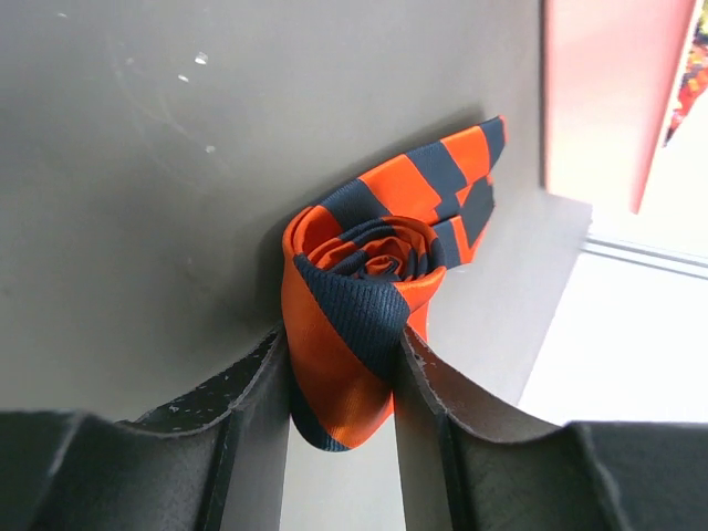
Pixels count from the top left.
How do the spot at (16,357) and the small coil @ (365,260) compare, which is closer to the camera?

spot at (16,357)

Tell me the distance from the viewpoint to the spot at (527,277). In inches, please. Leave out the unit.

17.8

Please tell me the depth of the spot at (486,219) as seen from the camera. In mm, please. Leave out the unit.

270

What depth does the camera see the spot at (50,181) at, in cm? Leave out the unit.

8.6

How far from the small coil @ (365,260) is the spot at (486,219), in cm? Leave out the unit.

14.5

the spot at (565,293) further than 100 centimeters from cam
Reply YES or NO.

NO

